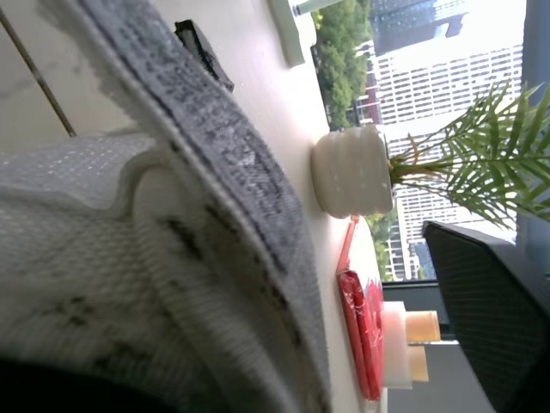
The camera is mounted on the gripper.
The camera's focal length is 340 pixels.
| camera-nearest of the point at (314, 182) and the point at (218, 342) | the point at (218, 342) |
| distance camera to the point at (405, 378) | 52.3 cm |
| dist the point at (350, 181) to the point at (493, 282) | 28.5 cm |
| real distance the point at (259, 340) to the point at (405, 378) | 55.7 cm |
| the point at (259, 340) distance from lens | 6.5 cm |
